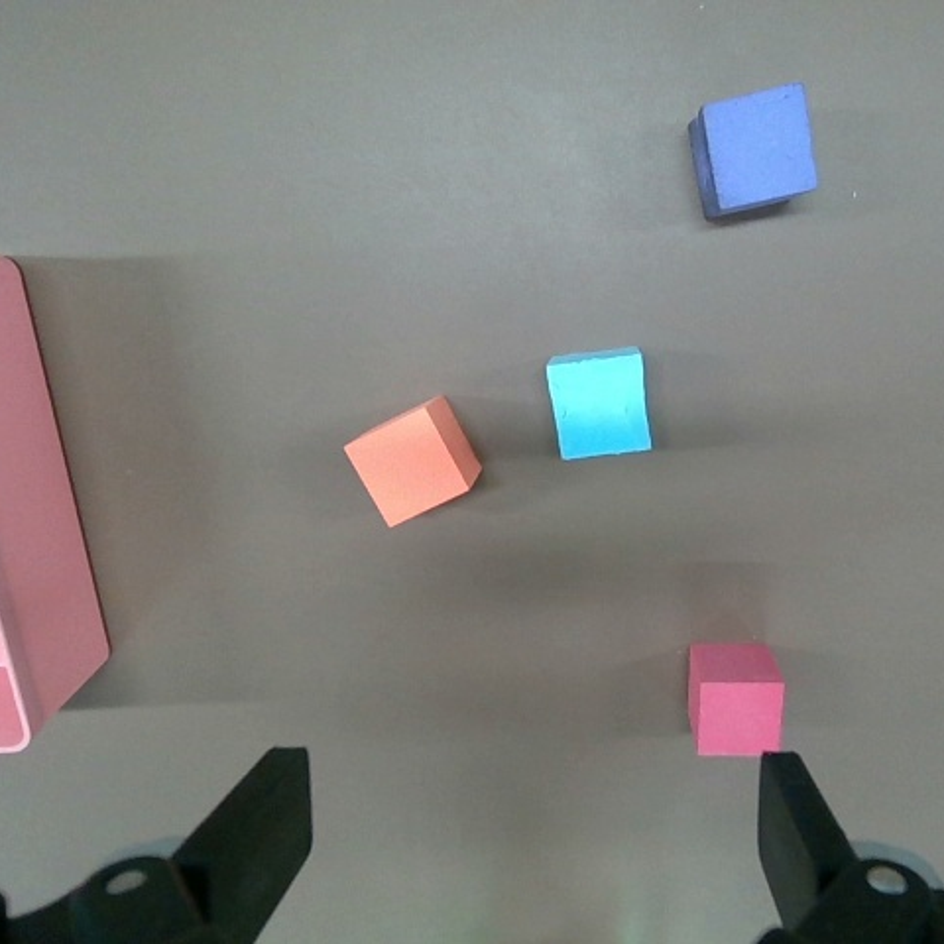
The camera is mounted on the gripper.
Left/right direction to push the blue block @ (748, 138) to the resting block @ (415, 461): left.
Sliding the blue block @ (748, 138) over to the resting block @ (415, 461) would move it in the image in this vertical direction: down.
